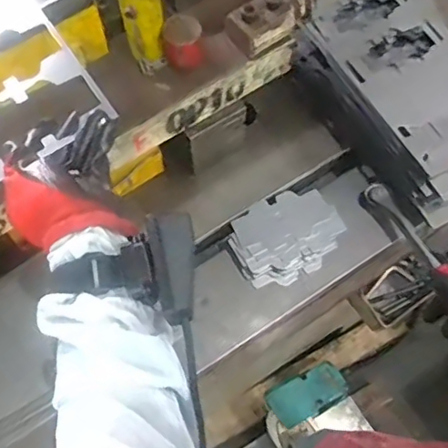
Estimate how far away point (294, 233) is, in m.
0.611
